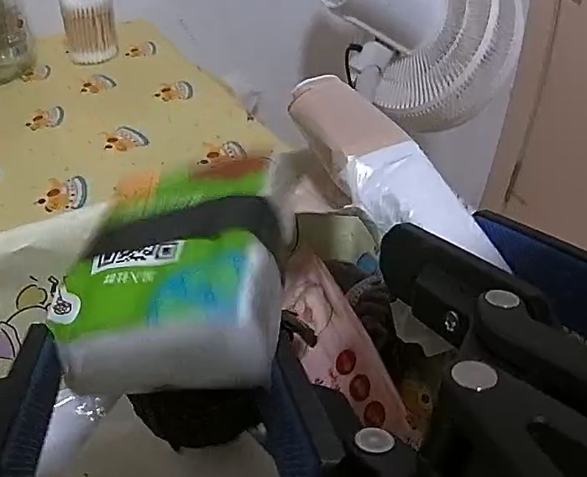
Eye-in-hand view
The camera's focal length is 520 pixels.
> What's the additional depth of the spot at pixel (65, 471) compared with the spot at pixel (188, 279)?
2.2 inches
> Which is at a greater distance from the camera, the spot at pixel (176, 196) or the spot at pixel (18, 248)?
the spot at pixel (18, 248)
> What depth would a depth sensor at the camera report for the spot at pixel (212, 355)?
3.9 inches
